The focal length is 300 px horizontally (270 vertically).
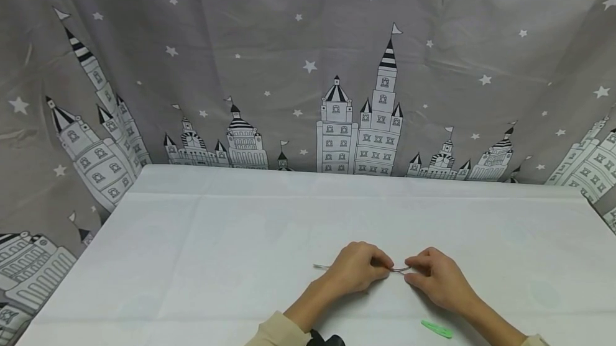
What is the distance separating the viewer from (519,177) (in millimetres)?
688

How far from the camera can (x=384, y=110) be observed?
620 mm

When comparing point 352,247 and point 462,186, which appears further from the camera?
point 462,186

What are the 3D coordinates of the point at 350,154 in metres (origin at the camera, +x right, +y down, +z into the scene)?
(0.103, -0.051, 0.718)

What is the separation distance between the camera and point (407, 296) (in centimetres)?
48.8

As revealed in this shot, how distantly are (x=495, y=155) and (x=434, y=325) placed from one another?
420 mm

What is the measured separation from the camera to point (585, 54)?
43.8 cm

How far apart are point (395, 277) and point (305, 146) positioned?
365mm

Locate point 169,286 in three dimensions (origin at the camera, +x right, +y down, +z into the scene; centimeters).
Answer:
(-21.4, 19.8, 52.2)

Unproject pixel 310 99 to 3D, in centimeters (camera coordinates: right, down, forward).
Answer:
(0.6, -17.1, 62.3)

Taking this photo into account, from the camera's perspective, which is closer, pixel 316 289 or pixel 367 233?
pixel 316 289

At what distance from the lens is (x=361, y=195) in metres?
0.64

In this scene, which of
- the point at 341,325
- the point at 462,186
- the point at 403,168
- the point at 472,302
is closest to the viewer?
the point at 472,302

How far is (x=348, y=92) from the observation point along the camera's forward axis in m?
0.61

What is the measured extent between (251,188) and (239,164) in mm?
114

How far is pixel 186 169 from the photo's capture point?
71.6cm

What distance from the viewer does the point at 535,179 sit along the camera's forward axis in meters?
0.68

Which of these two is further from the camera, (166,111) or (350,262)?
(166,111)

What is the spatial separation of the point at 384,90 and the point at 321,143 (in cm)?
19.9

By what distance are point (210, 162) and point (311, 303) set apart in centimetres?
47.4

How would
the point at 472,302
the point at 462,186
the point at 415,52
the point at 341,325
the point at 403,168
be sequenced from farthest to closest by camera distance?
the point at 403,168 → the point at 462,186 → the point at 415,52 → the point at 341,325 → the point at 472,302

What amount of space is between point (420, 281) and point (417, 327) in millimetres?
71

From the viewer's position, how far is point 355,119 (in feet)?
2.12
